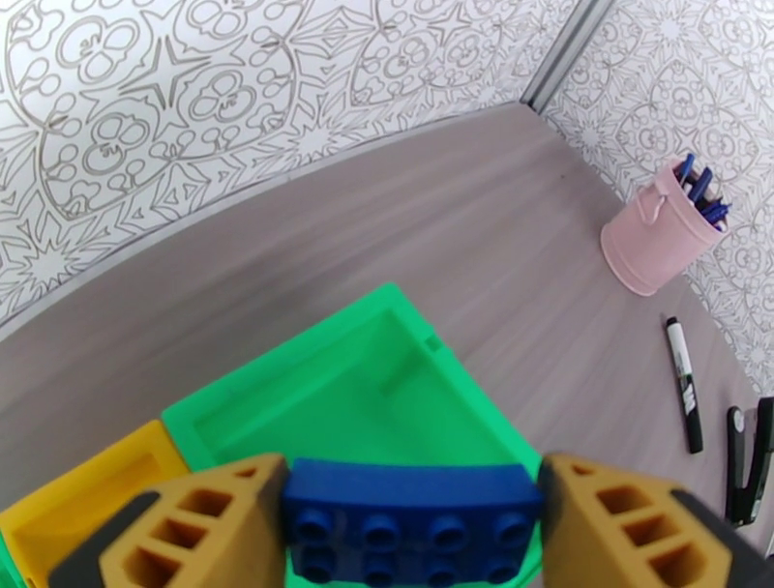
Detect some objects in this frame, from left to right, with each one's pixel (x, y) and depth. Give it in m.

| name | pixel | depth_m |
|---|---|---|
| green plastic bin | [372, 381] | 0.234 |
| pink metal bucket | [661, 231] | 0.307 |
| blue pen | [699, 190] | 0.310 |
| blue pen | [719, 215] | 0.294 |

